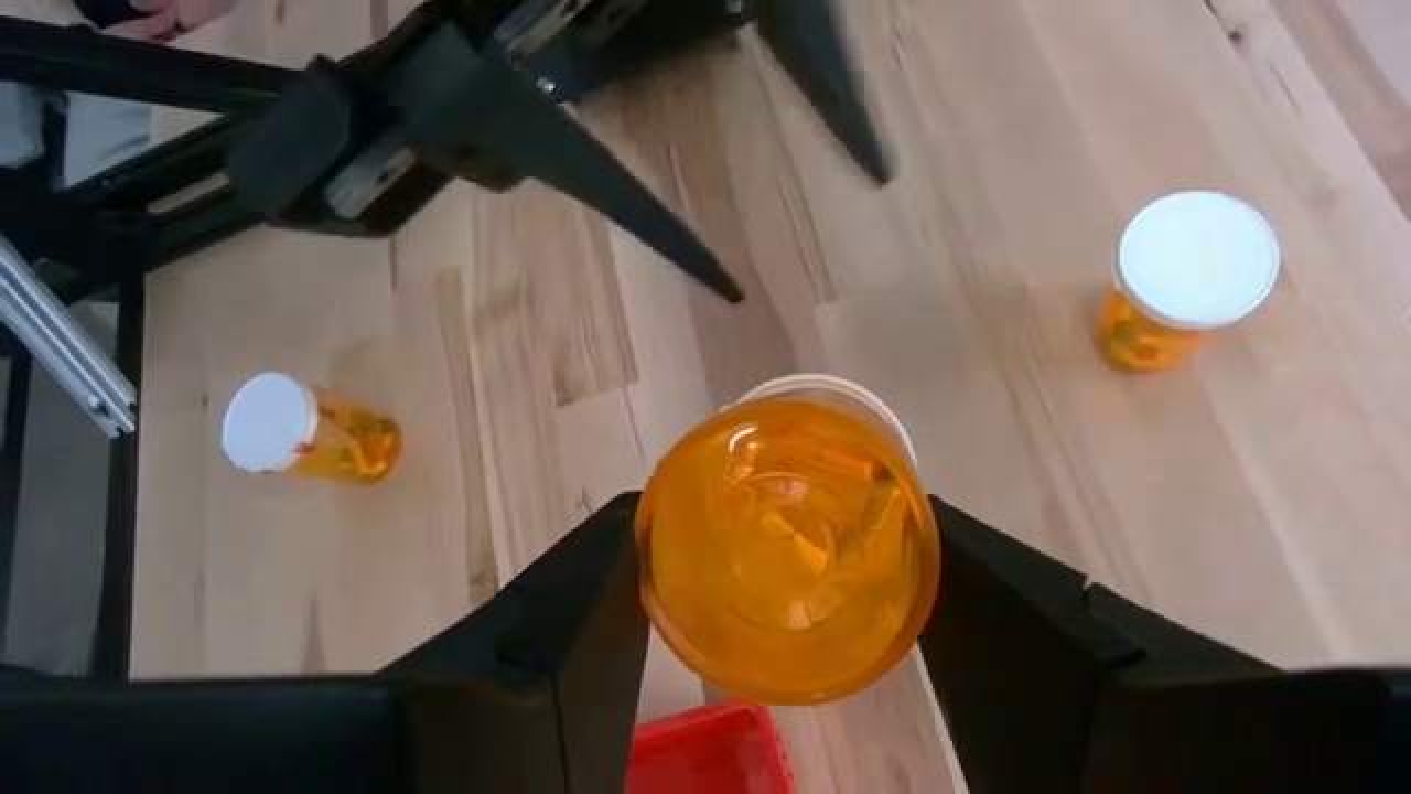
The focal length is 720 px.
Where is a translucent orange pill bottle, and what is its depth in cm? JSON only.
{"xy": [785, 521], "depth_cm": 9.3}
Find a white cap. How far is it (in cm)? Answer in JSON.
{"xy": [1198, 252], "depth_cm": 22.5}
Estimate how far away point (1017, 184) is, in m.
0.315
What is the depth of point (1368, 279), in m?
0.267
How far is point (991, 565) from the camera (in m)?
0.080
